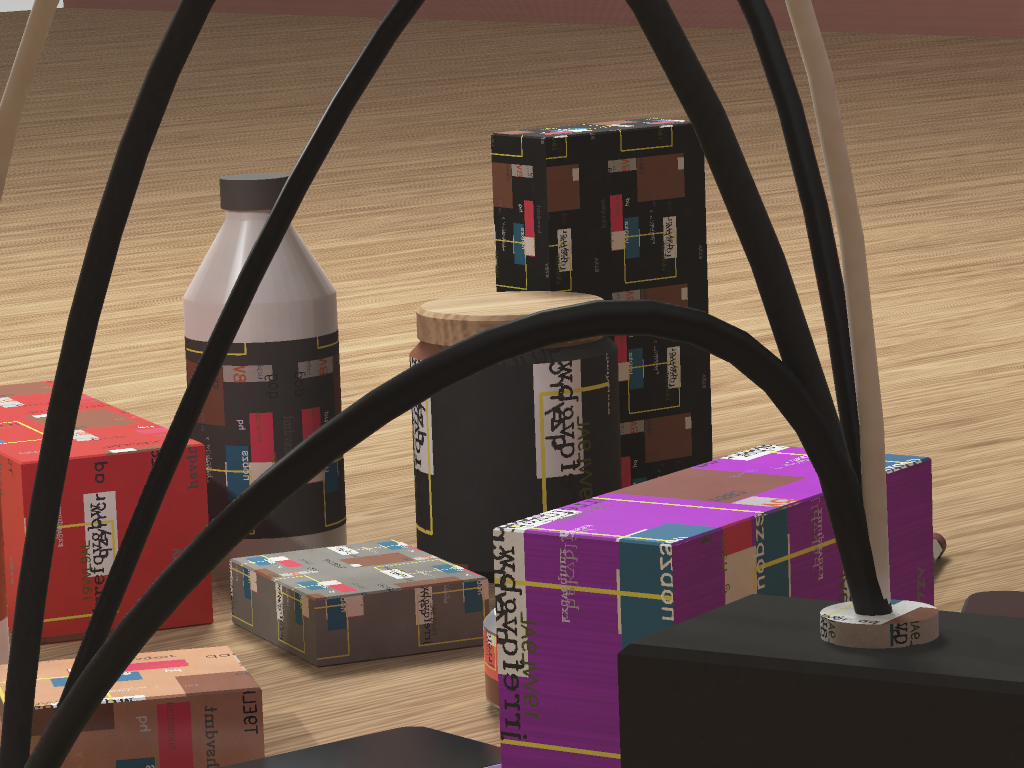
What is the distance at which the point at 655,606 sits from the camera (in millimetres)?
1165

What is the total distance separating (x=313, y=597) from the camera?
1.439m

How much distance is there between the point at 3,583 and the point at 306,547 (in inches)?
11.30

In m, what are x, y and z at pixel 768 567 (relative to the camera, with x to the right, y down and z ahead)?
(0.081, 0.058, 1.208)

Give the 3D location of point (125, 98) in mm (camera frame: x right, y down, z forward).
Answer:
(-448, -331, 4412)

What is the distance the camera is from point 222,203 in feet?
5.340

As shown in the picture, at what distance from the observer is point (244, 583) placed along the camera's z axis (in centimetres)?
150.7

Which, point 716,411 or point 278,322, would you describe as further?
point 716,411

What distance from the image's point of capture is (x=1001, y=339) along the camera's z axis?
2235 millimetres

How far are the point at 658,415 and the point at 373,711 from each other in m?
0.356

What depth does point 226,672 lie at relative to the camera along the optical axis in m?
1.317

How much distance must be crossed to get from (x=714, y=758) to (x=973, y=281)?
174.8 cm

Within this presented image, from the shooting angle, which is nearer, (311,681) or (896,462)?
(896,462)

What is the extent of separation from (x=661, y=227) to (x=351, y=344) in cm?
65.5

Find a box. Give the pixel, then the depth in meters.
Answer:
(358, 602), 1.444 meters

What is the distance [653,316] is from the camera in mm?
762

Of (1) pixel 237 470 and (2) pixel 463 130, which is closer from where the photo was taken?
(1) pixel 237 470

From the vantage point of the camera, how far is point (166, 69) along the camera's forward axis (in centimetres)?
88.4
